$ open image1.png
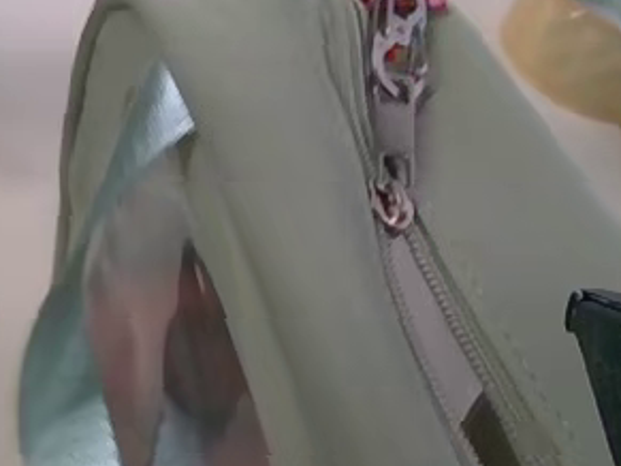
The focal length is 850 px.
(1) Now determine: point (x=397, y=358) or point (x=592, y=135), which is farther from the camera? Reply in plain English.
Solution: Point (x=592, y=135), it's more distant.
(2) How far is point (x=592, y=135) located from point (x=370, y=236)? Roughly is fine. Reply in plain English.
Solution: 352 millimeters or so.
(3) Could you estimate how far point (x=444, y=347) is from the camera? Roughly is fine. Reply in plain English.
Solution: It's about 138 millimeters away.
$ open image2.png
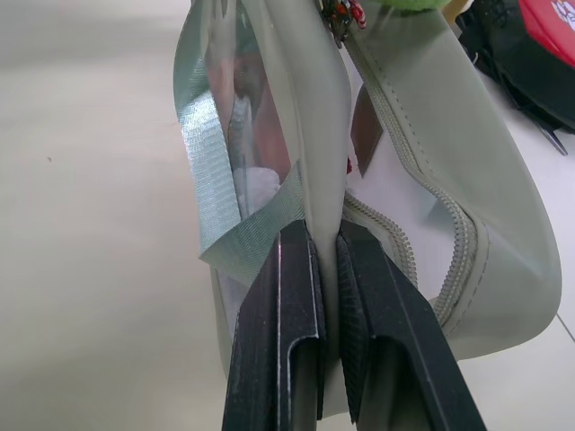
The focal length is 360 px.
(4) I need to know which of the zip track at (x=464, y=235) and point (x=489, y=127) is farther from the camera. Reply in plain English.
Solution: Point (x=489, y=127).
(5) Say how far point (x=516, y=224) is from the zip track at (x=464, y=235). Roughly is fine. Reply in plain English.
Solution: Approximately 24 millimeters.
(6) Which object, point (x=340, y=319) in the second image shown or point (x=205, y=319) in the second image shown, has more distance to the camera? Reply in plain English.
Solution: Looks like point (x=205, y=319) in the second image shown.
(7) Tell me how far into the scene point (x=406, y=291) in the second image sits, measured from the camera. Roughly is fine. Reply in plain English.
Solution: Its depth is about 65 millimeters.
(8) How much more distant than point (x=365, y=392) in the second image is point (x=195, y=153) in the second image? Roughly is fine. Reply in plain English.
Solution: Something like 118 millimeters.
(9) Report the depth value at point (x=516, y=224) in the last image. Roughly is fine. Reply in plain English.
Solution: That's 96 millimeters.
